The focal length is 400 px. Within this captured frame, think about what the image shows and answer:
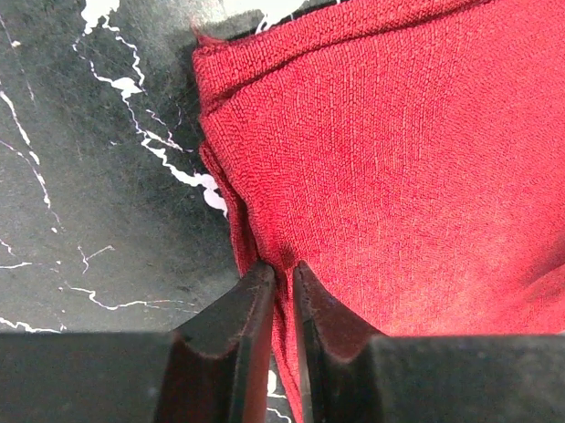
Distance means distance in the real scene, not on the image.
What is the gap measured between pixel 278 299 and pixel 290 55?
0.316 feet

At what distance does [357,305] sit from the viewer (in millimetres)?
185

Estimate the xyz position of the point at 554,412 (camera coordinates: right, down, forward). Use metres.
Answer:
(0.021, 0.015, 0.029)

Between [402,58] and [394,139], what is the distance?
0.091ft

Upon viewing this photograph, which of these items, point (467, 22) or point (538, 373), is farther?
point (467, 22)

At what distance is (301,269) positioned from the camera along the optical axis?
0.125 meters

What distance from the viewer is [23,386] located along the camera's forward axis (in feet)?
0.101

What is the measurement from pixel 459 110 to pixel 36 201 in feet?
0.450

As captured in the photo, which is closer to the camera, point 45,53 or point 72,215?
point 45,53

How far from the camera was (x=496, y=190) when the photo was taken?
0.170m

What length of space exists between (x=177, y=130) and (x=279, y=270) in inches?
2.60

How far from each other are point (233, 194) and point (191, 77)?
0.037m

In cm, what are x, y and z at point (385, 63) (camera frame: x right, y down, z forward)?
(3.0, -4.4, 11.6)

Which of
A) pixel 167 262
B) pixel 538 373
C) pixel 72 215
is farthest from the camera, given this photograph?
pixel 167 262

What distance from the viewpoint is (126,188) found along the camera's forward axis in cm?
11.7

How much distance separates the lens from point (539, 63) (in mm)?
137

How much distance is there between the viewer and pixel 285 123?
11.7 centimetres

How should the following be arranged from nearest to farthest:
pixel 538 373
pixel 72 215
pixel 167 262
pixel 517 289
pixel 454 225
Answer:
pixel 538 373 → pixel 72 215 → pixel 167 262 → pixel 454 225 → pixel 517 289

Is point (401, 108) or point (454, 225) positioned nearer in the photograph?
point (401, 108)

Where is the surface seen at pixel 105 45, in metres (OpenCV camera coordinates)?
(-0.042, -0.039, 0.093)

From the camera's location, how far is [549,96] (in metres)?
0.148

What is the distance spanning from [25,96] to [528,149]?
0.177 metres

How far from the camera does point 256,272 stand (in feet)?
0.400
